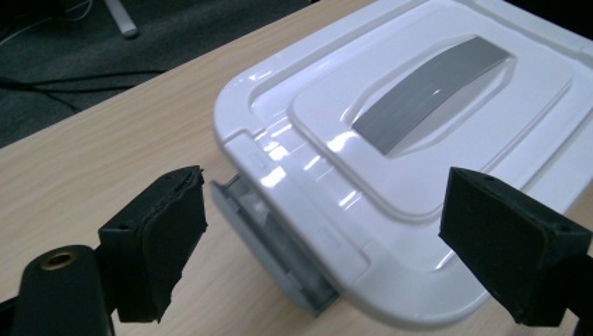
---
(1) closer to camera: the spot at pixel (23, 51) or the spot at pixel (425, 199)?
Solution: The spot at pixel (425, 199)
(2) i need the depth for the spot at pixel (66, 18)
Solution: About 59.3 inches
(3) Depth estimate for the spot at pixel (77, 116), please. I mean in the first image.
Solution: About 13.6 inches
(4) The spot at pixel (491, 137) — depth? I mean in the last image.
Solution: About 6.7 inches
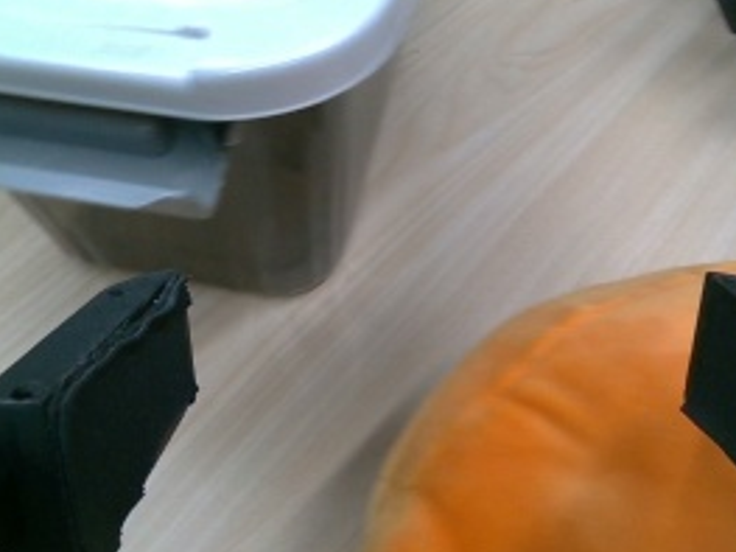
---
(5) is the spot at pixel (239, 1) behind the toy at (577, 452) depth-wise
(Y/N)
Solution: Y
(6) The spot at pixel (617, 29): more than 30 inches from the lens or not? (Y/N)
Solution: N
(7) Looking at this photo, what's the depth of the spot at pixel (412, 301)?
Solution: About 10.0 inches
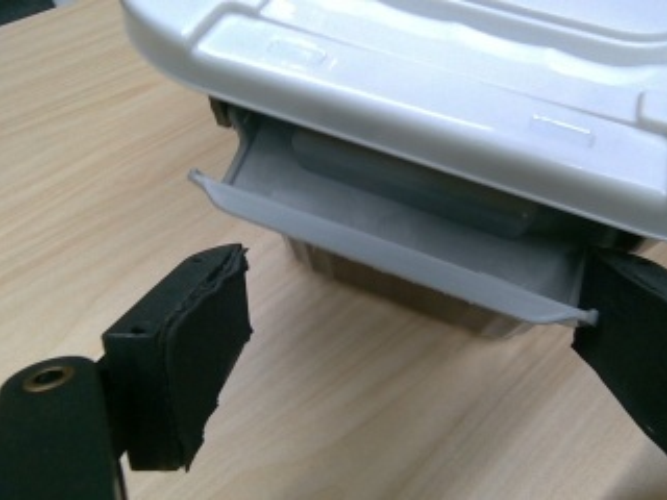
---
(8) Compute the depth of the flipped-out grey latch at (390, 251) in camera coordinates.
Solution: About 3.3 inches
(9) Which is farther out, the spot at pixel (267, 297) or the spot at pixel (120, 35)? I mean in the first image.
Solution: The spot at pixel (120, 35)
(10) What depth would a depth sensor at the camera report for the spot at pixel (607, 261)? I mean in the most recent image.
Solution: About 3.3 inches
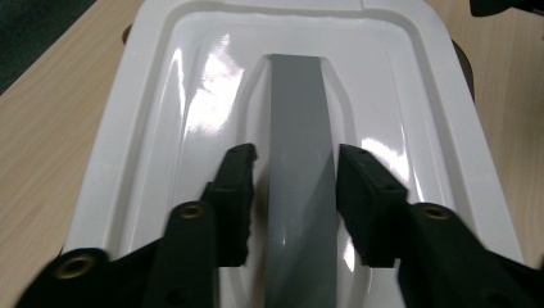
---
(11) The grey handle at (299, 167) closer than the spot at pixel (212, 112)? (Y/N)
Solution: Y
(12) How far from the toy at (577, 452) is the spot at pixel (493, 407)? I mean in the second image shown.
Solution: About 0.8 inches
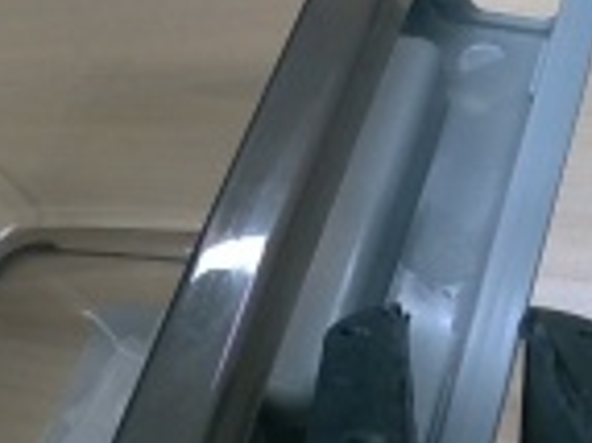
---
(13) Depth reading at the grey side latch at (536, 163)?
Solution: About 5.3 inches
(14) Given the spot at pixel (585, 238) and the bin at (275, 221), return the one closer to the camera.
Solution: The bin at (275, 221)
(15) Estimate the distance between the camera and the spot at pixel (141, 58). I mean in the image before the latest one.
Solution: About 4.9 inches
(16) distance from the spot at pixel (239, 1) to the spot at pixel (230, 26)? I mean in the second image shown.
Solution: About 0.4 inches
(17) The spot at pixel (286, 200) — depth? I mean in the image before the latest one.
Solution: About 3.5 inches
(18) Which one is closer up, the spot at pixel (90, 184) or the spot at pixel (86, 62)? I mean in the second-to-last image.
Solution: The spot at pixel (90, 184)
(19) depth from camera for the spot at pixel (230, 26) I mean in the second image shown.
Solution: About 5.5 inches
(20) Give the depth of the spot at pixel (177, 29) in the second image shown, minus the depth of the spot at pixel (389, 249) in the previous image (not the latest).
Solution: 2.8 inches
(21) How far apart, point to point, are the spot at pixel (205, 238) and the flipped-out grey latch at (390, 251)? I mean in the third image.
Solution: About 6.3 inches
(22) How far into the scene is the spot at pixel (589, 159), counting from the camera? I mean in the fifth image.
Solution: About 9.8 inches
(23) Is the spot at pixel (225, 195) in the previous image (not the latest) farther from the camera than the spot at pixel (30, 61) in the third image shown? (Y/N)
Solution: N
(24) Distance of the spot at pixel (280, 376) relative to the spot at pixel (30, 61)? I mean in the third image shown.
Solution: About 10.5 inches
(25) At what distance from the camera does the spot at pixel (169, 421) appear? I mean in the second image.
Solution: About 3.5 inches
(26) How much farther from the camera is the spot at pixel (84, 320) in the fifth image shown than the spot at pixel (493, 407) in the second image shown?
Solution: 6.3 inches
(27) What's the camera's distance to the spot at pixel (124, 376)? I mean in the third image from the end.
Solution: About 2.8 inches
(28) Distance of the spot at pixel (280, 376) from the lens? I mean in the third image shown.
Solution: About 7.5 inches
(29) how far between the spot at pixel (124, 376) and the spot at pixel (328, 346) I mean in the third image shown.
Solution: About 5.2 inches
